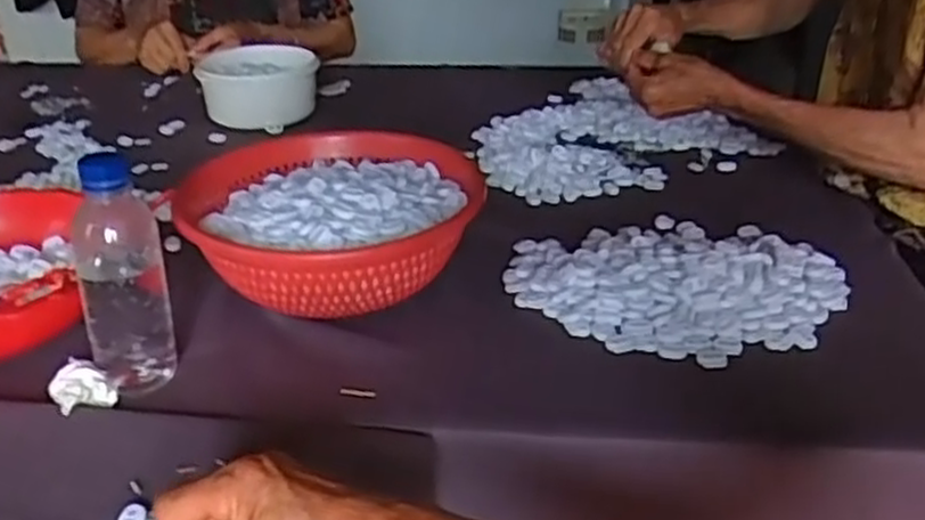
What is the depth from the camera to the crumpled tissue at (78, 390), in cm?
61.1
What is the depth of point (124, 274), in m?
0.592
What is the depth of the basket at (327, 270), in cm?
75.5
